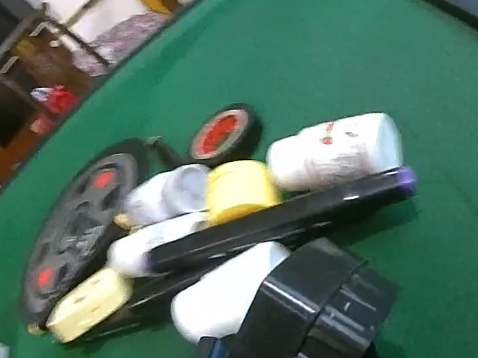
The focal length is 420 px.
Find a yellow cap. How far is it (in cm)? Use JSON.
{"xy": [239, 187], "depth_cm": 22.4}
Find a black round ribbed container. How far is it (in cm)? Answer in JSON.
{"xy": [306, 344], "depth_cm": 8.7}
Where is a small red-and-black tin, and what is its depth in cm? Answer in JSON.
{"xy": [224, 132], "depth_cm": 30.9}
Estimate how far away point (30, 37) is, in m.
1.332
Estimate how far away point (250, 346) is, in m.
0.091
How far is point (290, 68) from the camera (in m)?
0.338
